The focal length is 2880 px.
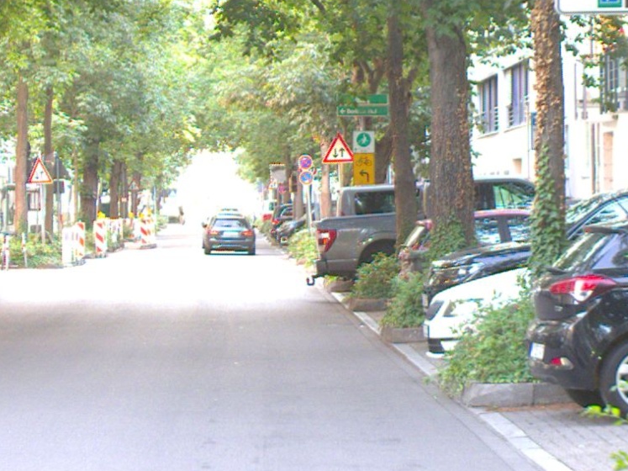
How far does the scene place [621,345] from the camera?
800 inches

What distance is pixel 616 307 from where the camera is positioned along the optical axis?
2048 cm

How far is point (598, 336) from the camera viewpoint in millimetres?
20470

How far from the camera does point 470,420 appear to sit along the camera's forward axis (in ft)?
70.1

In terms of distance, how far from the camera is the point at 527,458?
18110 mm

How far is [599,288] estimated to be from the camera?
67.4ft

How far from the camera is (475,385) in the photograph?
2440 centimetres
